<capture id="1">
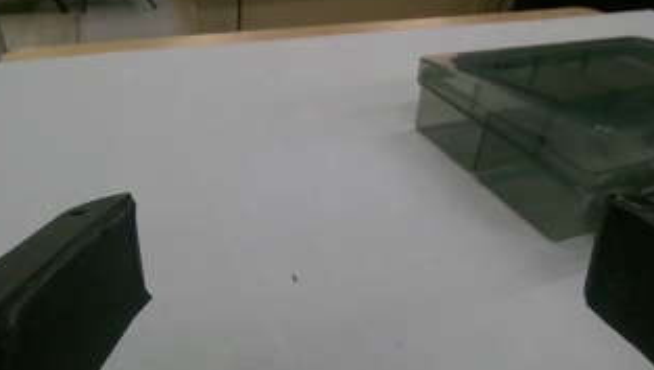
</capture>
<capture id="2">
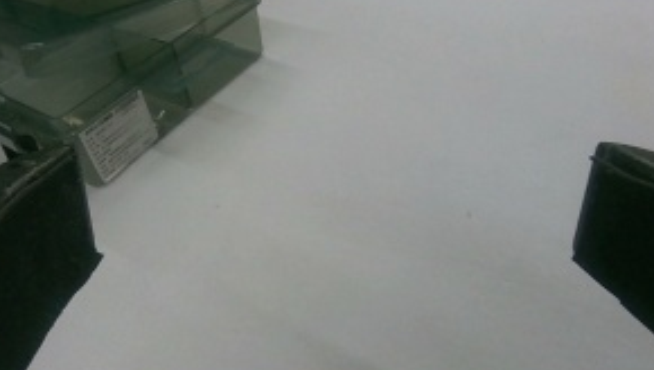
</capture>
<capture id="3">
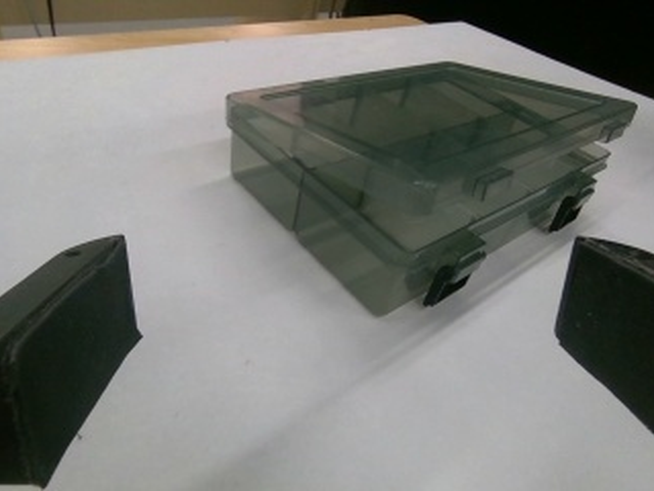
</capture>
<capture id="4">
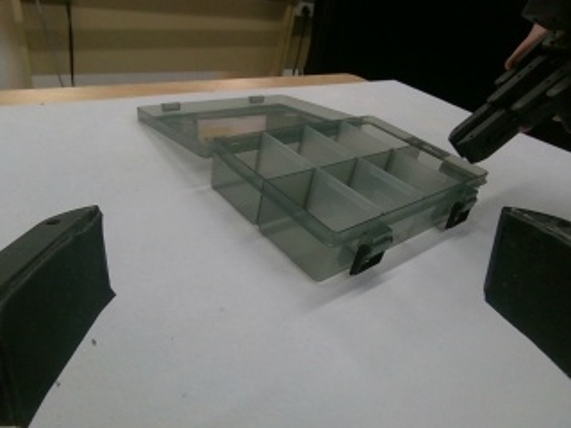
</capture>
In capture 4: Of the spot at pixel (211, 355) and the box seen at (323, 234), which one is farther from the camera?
That would be the box seen at (323, 234).
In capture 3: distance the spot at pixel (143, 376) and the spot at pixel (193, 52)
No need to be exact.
~32 cm
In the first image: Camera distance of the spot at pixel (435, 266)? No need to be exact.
Somewhere near 20 cm.
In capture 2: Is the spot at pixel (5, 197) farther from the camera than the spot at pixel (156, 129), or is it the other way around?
The spot at pixel (156, 129) is the more distant one.
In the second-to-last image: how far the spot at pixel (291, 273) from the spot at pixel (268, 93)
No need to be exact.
Best guess: 11 cm.
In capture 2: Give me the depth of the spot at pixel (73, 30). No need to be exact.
Somewhere near 19 cm.
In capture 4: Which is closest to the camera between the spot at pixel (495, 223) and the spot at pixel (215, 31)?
The spot at pixel (495, 223) is closest.
